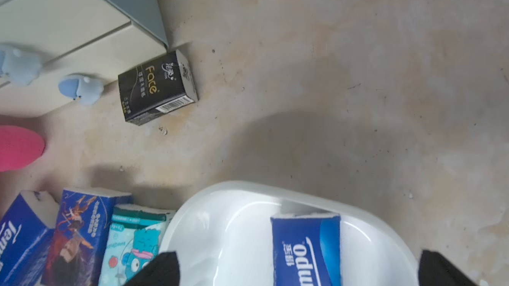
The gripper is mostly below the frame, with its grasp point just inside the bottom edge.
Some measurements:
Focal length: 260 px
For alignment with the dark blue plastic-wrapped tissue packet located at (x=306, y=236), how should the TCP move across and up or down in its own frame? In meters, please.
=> Right by 0.012 m; down by 0.059 m
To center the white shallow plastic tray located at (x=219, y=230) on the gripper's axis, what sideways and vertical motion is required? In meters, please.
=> Left by 0.058 m; down by 0.084 m
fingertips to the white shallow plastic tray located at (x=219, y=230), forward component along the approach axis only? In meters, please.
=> 0.091 m
